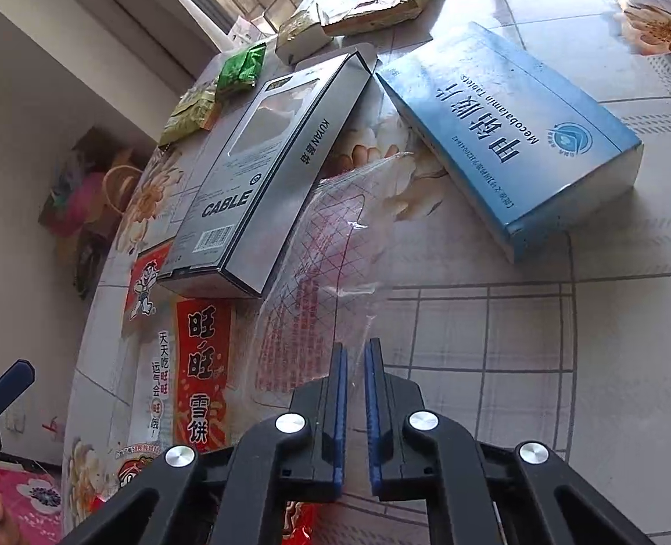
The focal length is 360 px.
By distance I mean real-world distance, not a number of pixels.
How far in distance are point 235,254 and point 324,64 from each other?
15.3 centimetres

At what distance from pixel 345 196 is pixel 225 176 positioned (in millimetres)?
78

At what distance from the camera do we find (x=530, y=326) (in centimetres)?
11.8

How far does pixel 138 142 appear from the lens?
1000 mm

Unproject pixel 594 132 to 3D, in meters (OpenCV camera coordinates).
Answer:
(0.096, -0.052, 0.099)

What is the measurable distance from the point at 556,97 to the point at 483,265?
0.079 metres

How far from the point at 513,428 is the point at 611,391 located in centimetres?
3.8

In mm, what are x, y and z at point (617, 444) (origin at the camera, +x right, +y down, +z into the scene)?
(95, 60, 82)

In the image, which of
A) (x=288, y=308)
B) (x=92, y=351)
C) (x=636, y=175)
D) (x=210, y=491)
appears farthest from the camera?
(x=92, y=351)

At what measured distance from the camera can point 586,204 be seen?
0.109m

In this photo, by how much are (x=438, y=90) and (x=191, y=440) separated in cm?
23.0

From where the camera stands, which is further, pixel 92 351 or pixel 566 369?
pixel 92 351

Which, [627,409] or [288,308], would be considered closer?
[627,409]

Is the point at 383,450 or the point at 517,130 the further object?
the point at 517,130

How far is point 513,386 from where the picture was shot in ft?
0.371

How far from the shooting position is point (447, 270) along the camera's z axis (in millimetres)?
146

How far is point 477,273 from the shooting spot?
0.454 ft

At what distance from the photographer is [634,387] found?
8.7 centimetres

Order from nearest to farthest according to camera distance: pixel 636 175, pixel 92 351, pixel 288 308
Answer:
pixel 636 175, pixel 288 308, pixel 92 351

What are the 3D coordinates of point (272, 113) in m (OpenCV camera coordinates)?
(-0.044, -0.107, 0.221)

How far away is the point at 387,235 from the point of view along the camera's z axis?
16.9 cm

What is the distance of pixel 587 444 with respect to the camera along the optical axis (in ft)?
0.293

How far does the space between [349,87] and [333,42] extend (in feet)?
0.420
